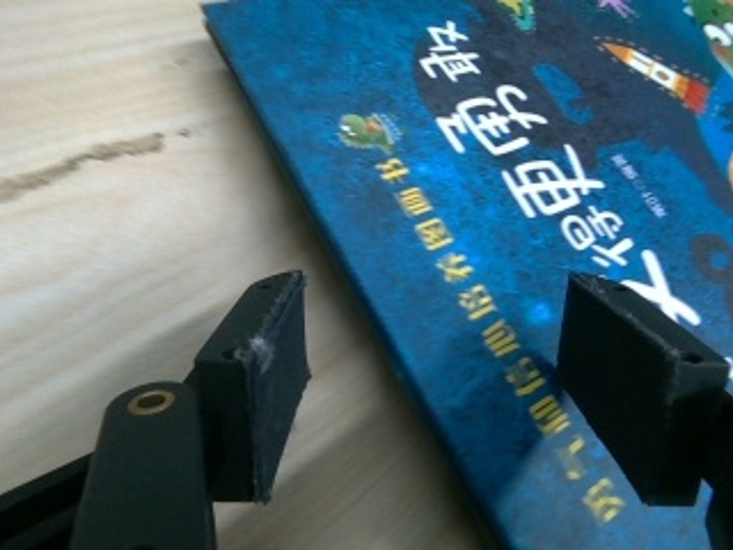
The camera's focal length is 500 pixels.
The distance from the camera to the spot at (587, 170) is 14.1 cm.
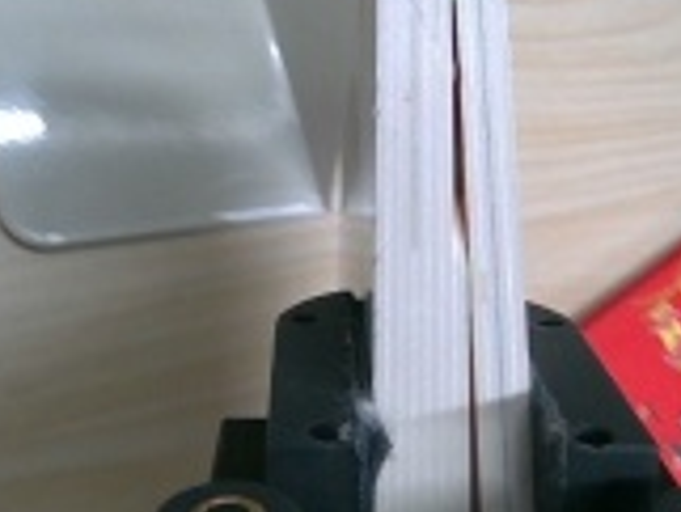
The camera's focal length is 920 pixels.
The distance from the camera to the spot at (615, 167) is 32.5 cm.
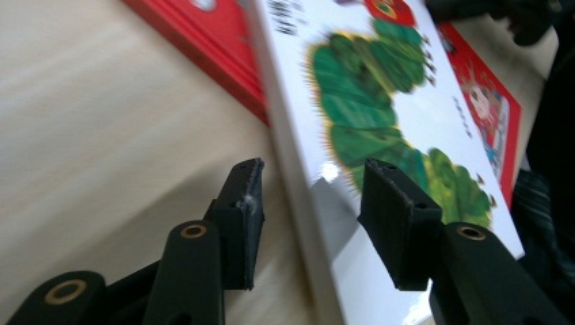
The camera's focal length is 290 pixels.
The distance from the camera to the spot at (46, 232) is 8.7 cm.
